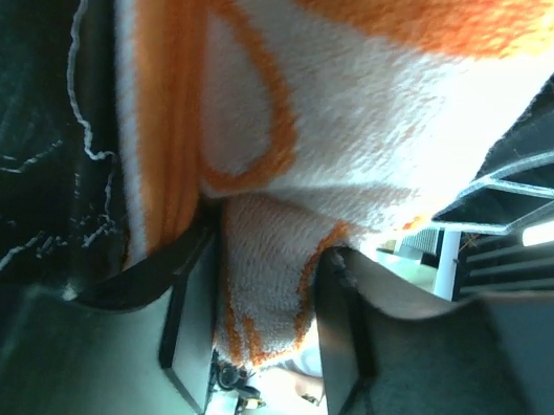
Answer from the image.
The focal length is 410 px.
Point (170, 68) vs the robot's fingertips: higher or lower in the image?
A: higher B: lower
A: higher
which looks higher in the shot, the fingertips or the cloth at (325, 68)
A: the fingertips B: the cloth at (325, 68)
B: the cloth at (325, 68)
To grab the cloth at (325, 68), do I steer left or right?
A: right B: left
A: right
